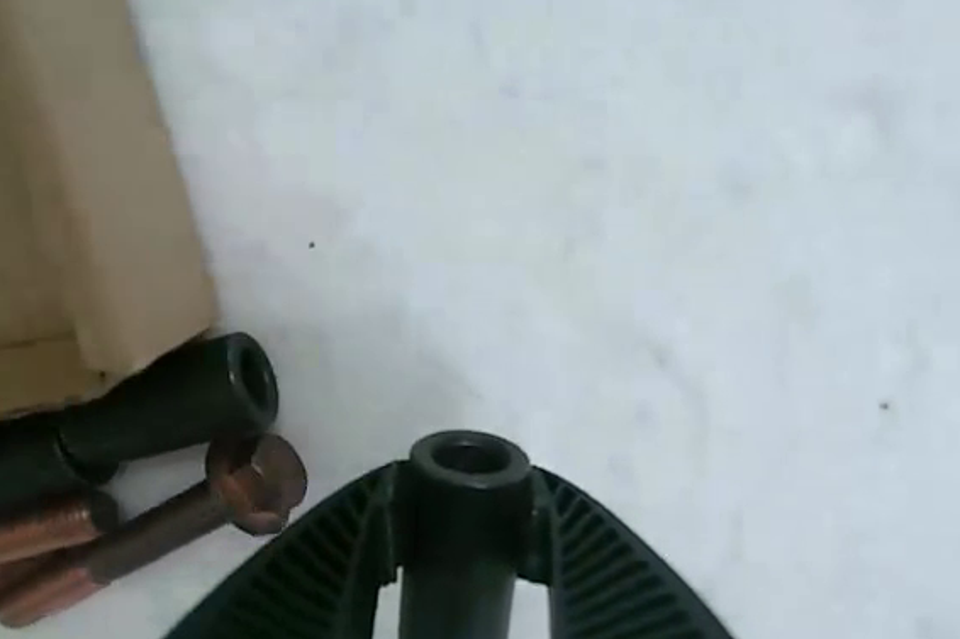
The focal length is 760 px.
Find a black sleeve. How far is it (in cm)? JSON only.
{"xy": [458, 558], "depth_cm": 11.7}
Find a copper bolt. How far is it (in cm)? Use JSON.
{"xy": [253, 478], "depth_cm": 13.6}
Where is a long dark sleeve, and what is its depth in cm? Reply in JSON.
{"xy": [168, 405], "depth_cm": 13.0}
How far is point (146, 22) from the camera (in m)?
0.12
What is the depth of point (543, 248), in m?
0.13
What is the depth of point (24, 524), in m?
0.14
